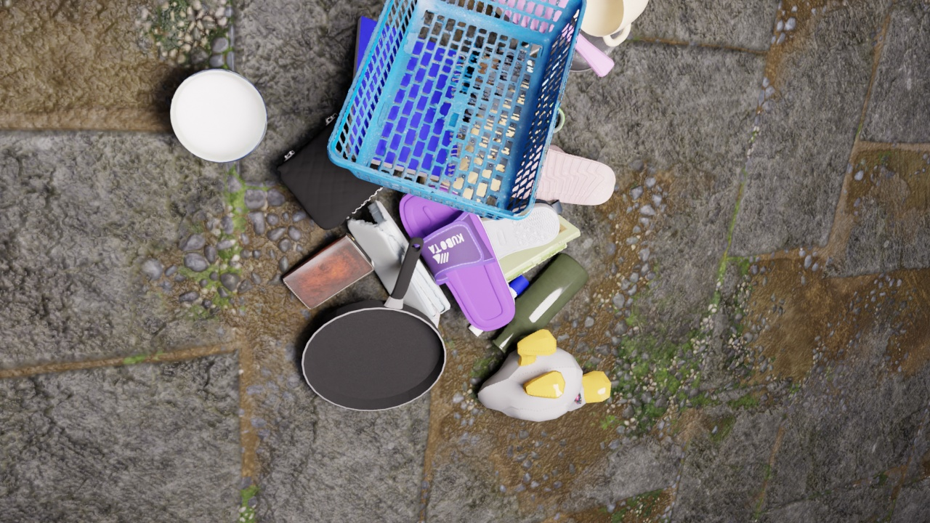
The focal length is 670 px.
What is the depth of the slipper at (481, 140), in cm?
102.2
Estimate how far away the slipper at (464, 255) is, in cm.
102.3
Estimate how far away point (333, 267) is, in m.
0.999
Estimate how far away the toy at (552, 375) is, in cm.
122.0
